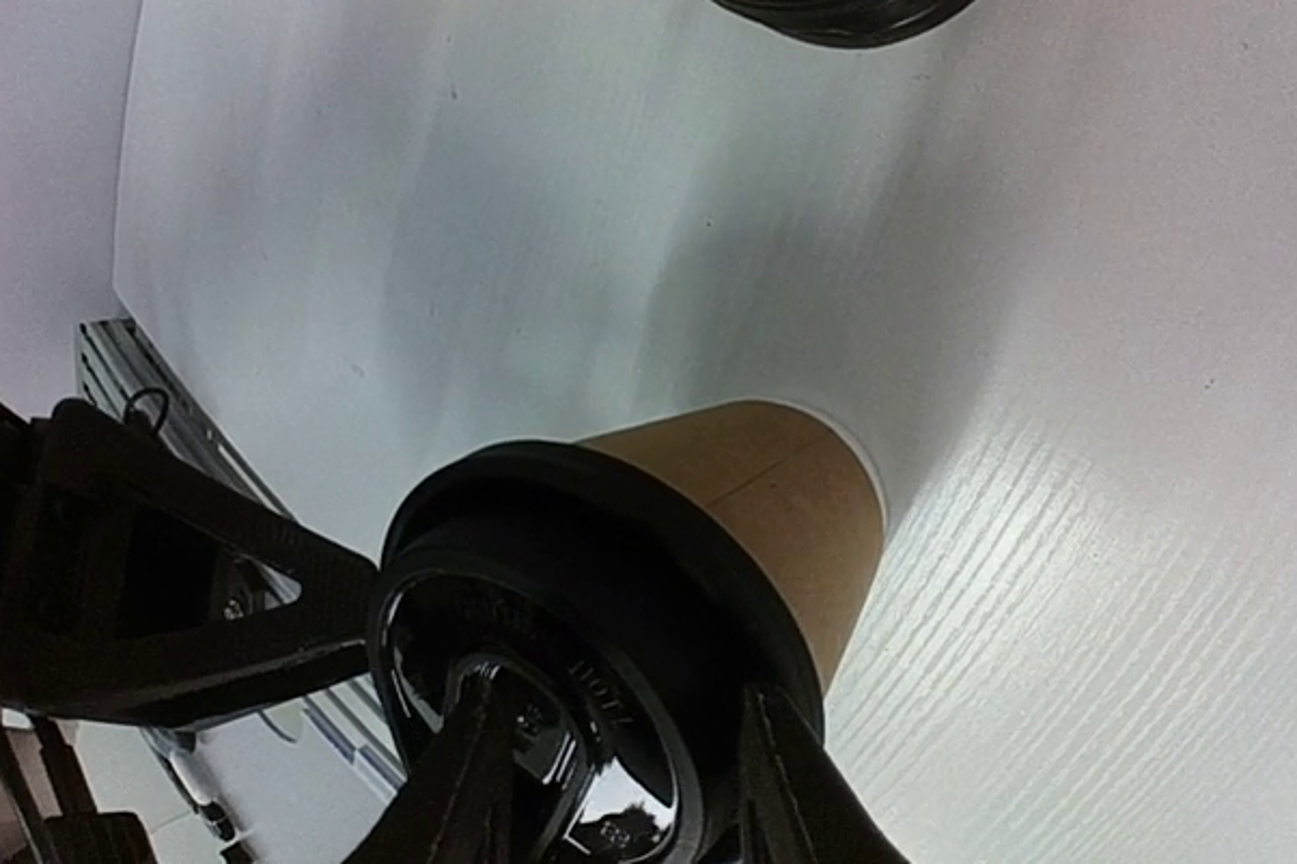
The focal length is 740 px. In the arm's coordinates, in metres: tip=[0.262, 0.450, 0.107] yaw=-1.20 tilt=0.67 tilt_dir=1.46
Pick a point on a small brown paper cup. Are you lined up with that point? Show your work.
Small brown paper cup: at (828, 503)
Where the gripper would land if lowered straight down: (624, 725)
Error right in the picture ≈ 0.001 m
Error up in the picture ≈ 0.009 m
Picture right, in the arm's axes = (cos(yaw), sin(yaw)) = (cos(-1.20), sin(-1.20)) = (0.362, -0.932)
Picture up, in the arm's axes = (-sin(yaw), cos(yaw)) = (0.932, 0.362)
Move = error right × picture right + error up × picture up = 0.001 × (0.362, -0.932) + 0.009 × (0.932, 0.362) = (0.009, 0.002) m
Target = tip + move = (0.262, 0.450) + (0.009, 0.002) = (0.271, 0.452) m
Distance to move = √(0.009² + 0.002²) = 0.009 m
Lined up (within 0.02 m)? 0.009 < 0.02, so yes
